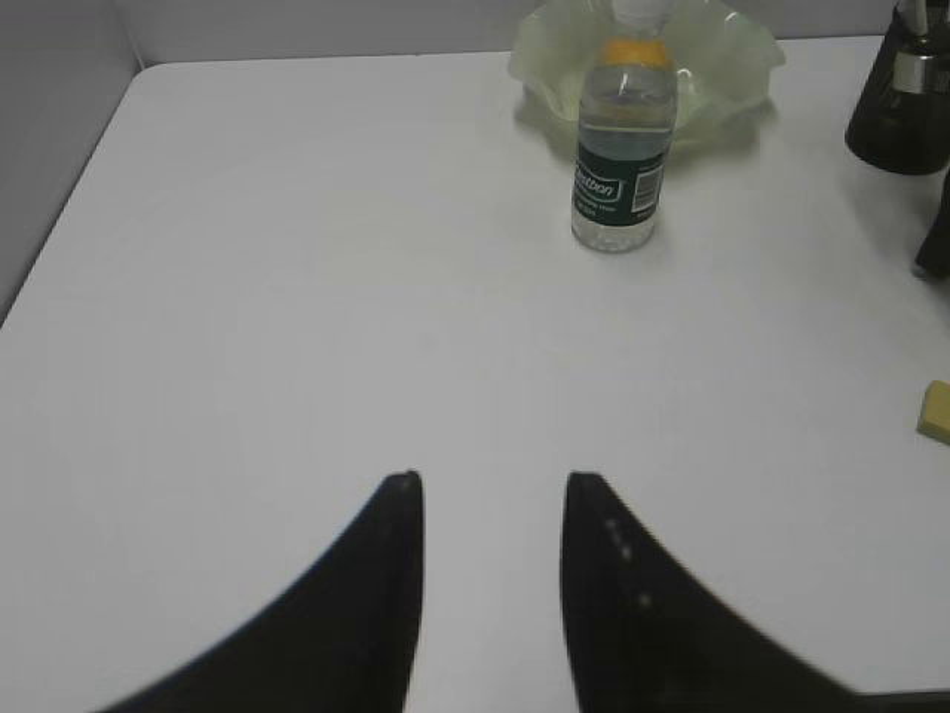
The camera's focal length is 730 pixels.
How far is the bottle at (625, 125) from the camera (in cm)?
44.0
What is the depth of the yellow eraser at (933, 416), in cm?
41.9
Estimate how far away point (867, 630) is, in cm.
33.1
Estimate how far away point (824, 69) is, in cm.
65.8
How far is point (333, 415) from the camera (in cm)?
41.6
